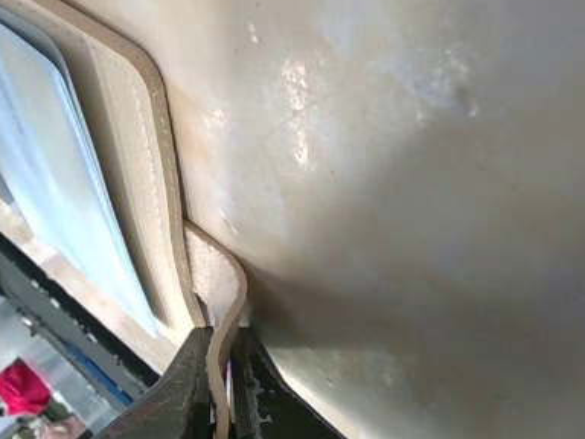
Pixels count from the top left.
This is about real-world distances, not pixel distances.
| measured distance the point at (29, 307) to the point at (218, 415) | 0.345 metres |
| shallower of the point at (488, 301) and the point at (363, 436) | the point at (488, 301) |
| true distance the point at (488, 301) to the point at (363, 436) | 0.070 metres |
| lens-to-point at (29, 307) distance | 0.410 metres |
| nearest to cam (the point at (218, 415)|the point at (396, 17)) | the point at (396, 17) |
